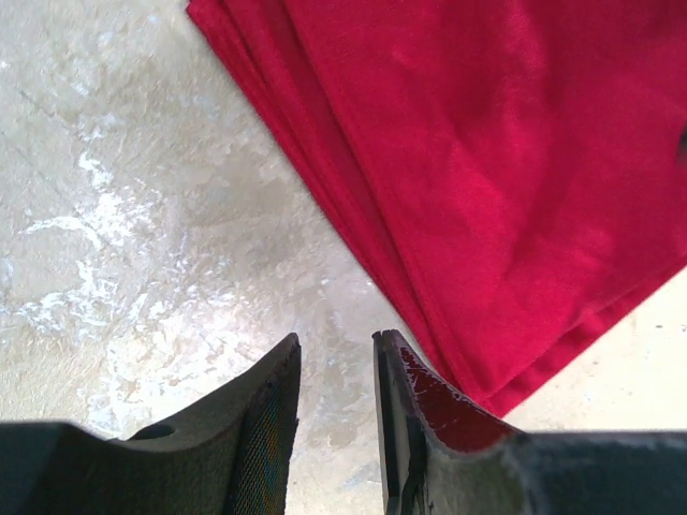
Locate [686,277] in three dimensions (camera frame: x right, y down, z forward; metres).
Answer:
(0.194, 0.011, 0.248)

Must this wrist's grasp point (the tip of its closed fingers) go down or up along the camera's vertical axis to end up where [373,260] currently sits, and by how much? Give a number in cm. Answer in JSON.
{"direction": "up", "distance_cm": 2.5}

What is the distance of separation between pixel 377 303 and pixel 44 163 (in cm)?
13.5

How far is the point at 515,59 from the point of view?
186 millimetres

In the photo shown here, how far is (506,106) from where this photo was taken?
191 mm

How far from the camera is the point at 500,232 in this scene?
8.21 inches

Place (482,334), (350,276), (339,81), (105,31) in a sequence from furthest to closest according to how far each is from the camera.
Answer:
(482,334)
(350,276)
(339,81)
(105,31)

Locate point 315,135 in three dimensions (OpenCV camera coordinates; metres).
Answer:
(-0.011, -0.046, 0.175)

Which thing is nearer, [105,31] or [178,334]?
[105,31]

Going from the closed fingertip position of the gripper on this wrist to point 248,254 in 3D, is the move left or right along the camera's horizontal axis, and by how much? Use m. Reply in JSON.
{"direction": "left", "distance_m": 0.038}

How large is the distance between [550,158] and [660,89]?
64mm

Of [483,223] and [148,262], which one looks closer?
[148,262]

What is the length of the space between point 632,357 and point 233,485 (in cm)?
26.6

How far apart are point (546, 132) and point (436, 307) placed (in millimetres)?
92

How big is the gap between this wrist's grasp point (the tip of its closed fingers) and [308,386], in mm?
72

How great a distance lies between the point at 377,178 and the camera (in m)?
0.19

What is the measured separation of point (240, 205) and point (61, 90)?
0.07 m

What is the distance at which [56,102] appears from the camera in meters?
0.15

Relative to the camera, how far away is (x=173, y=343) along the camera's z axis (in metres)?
0.19

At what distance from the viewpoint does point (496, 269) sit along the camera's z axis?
214 millimetres

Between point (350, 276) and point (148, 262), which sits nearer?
point (148, 262)

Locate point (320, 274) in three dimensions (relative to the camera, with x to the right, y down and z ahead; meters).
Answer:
(-0.009, 0.007, 0.195)

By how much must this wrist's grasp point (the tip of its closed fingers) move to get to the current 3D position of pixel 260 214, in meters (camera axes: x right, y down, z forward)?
(-0.033, -0.043, 0.033)

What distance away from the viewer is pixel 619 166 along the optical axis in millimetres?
212

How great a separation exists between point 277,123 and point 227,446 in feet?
0.42

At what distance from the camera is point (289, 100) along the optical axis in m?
0.17

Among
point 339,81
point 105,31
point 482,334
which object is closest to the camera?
point 105,31
